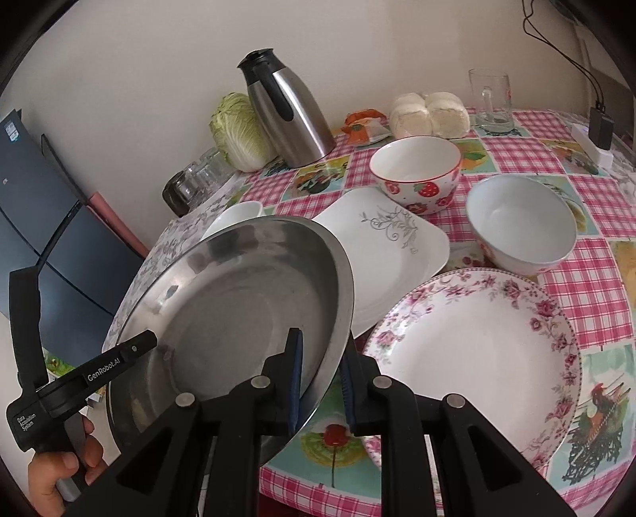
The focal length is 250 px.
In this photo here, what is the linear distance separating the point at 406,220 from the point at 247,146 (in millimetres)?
434

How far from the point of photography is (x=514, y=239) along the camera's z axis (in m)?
0.171

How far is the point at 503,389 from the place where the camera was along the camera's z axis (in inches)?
5.02

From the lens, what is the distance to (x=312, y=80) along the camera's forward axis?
1.554ft

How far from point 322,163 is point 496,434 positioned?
1.634ft

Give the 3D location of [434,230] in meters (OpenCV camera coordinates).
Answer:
(0.114, -0.041, 0.215)

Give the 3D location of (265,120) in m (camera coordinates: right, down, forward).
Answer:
(-0.105, -0.313, 0.420)

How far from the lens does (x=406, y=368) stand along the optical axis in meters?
0.175

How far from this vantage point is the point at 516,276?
0.488ft

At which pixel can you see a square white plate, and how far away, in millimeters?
(390,255), 250 millimeters

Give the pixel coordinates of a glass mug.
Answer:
(491, 100)

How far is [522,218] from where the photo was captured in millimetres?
175

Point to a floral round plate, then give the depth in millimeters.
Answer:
(477, 350), 156 millimeters

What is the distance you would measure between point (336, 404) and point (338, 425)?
0.019 metres

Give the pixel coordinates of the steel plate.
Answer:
(239, 310)

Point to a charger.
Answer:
[596, 135]

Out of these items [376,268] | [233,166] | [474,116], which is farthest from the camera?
[233,166]

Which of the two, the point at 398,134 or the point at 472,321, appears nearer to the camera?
the point at 472,321

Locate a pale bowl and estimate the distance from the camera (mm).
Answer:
(521,231), 171 mm

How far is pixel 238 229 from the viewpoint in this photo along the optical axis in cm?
23.0

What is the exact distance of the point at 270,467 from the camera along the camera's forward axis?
0.547 ft

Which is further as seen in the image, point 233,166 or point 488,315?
point 233,166

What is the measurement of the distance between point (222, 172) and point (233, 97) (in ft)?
0.750
